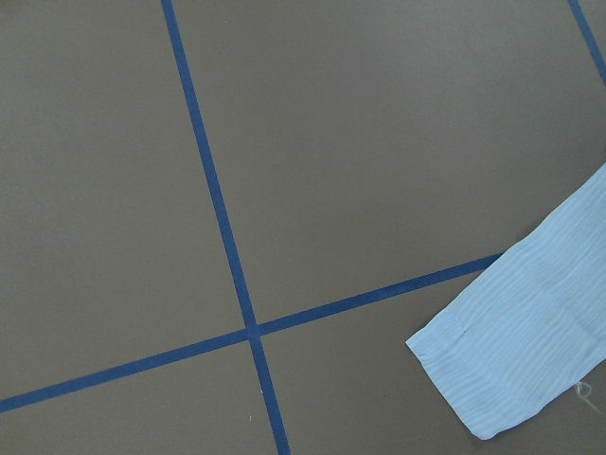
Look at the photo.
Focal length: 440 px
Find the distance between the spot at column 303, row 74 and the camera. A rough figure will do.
Approx. 42 cm.
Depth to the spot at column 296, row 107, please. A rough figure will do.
Approx. 41 cm.
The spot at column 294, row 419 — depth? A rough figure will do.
Approx. 37 cm.
